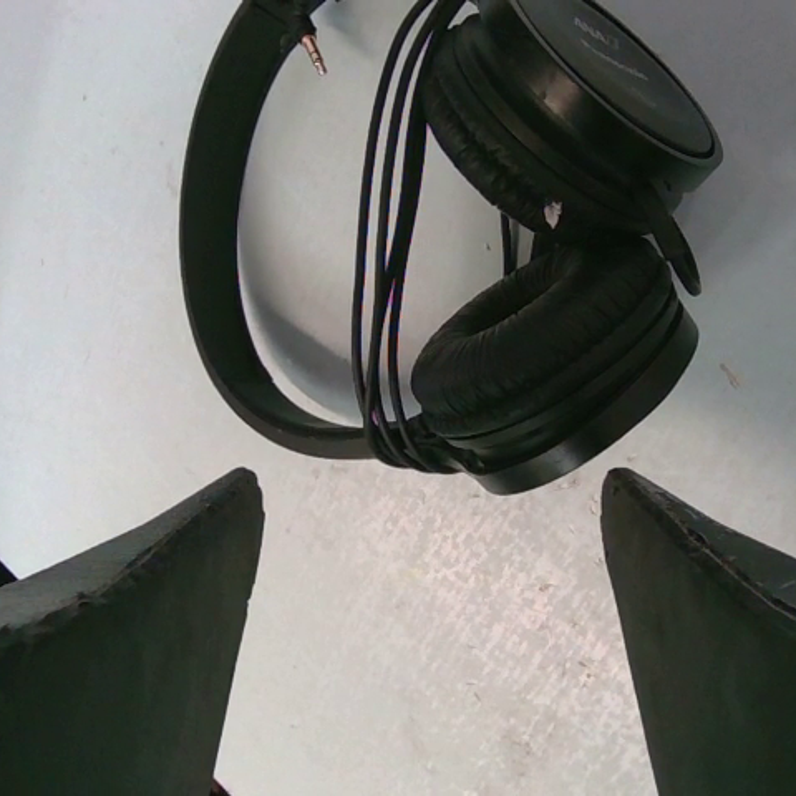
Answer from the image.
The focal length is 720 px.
> Check: the small black headphones lies to the left of the end effector?
No.
